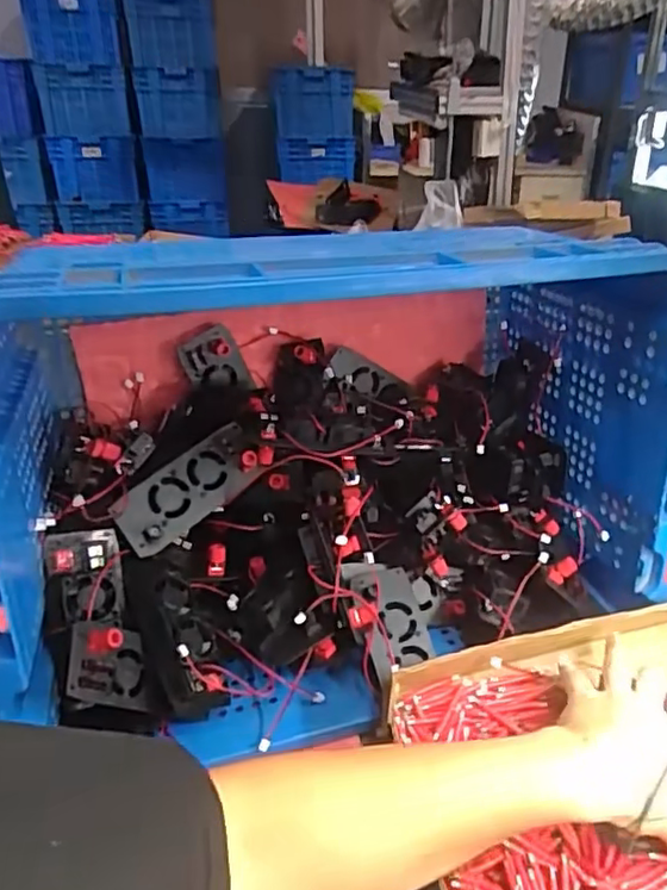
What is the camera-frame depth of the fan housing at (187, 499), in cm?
62.4
